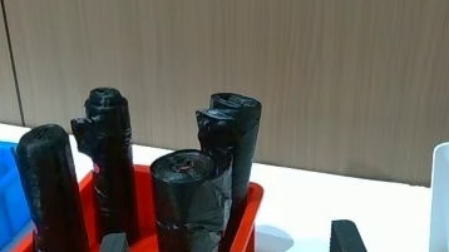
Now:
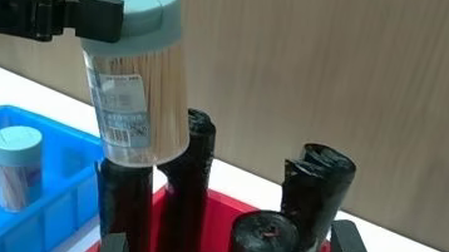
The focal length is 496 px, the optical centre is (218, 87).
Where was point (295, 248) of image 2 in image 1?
[211, 173]
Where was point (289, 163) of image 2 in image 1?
[199, 114]
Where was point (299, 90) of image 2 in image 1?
[205, 60]
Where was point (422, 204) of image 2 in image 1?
[337, 139]
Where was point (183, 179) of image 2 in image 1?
[106, 155]
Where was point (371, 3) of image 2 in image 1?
out of view
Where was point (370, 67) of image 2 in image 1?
[264, 22]
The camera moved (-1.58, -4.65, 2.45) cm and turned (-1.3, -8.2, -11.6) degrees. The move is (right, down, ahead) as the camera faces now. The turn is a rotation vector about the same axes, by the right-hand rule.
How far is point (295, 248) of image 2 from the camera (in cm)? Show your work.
In image 1: (211, 173)
Lens distortion: small
Without the rotation = (211, 173) rotated by (1.3, 8.2, 11.6) degrees = (266, 166)
Parallax in y = 166 - 248 = -82 px
Pixels from centre = 166 - 87 = 79 px
Depth = (focal length · move down - pixels from centre · move ahead) / parallax = (496 · (-4.65) - 79 · 2.45) / (-82) = (-2306.4 - 193.55) / (-82) = -2499.95 / (-82) = 30.5 cm
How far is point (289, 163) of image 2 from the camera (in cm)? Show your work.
In image 1: (199, 114)
Lens distortion: small
Without the rotation = (199, 114) rotated by (1.3, 8.2, 11.6) degrees = (266, 106)
Parallax in y = 106 - 163 = -57 px
Pixels from centre = 106 - 87 = 19 px
Depth = (focal length · move down - pixels from centre · move ahead) / parallax = (496 · (-4.65) - 19 · 2.45) / (-57) = (-2306.4 - 46.55) / (-57) = -2352.95 / (-57) = 41.3 cm
